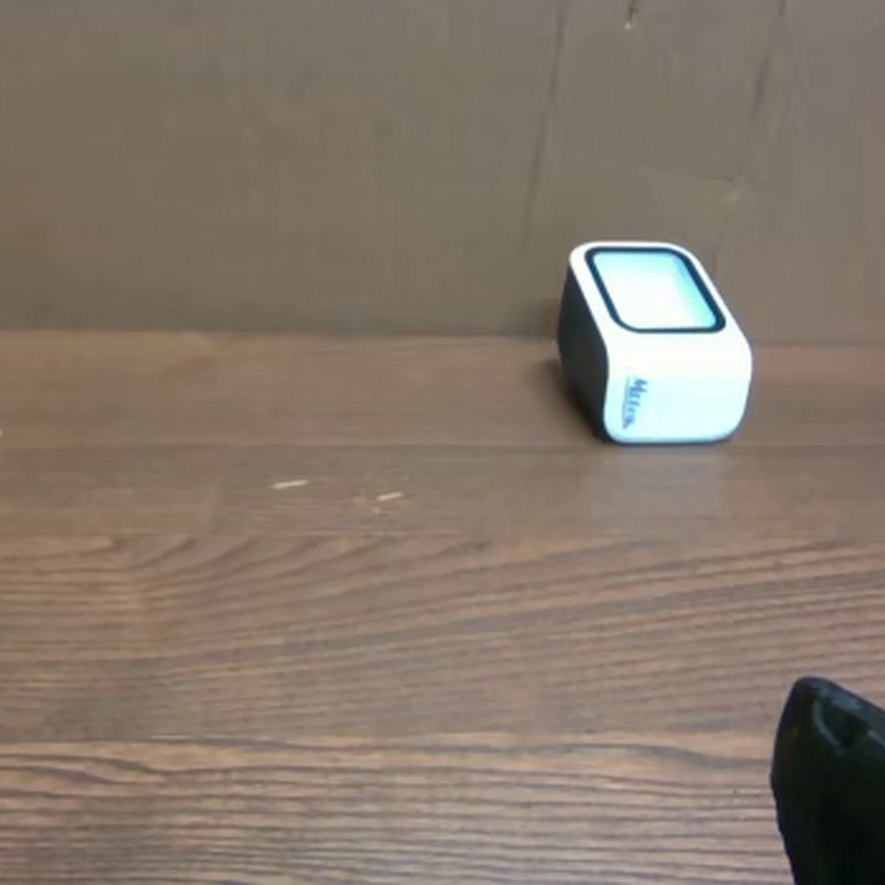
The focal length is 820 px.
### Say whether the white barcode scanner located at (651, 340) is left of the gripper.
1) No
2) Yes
1

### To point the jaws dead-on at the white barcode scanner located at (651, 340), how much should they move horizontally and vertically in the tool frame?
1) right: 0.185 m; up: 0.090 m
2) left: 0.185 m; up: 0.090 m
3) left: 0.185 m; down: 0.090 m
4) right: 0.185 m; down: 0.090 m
4

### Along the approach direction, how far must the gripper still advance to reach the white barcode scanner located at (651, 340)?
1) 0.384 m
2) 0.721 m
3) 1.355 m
1

